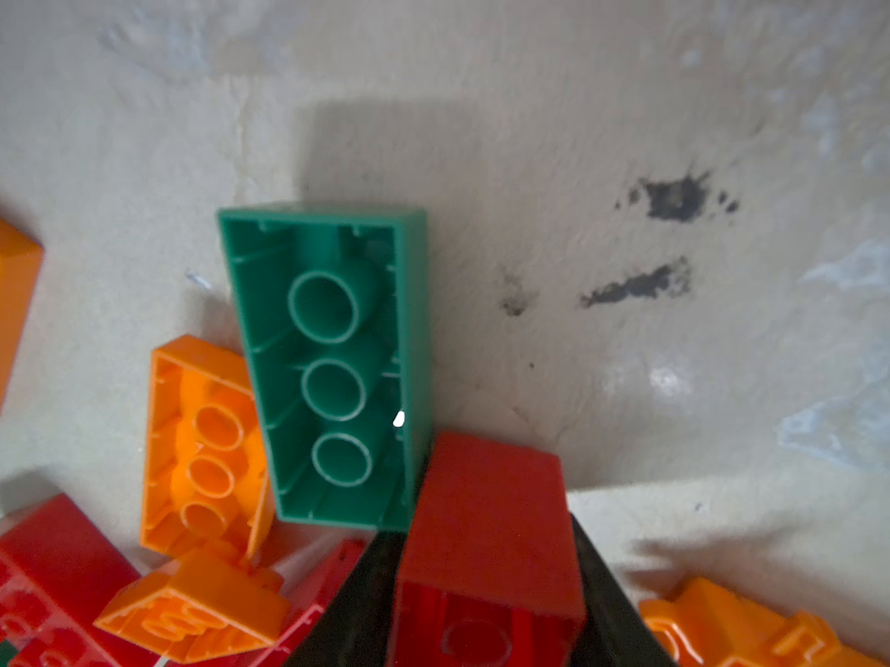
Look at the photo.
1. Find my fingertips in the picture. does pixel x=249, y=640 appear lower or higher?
lower
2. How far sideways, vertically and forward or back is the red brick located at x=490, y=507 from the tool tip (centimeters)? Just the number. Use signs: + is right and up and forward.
[0.3, 2.2, -0.8]
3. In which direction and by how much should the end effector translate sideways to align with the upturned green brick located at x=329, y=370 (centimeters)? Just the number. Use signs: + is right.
-3.0
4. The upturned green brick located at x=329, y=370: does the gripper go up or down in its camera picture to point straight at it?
up
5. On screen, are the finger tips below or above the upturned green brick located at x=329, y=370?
below
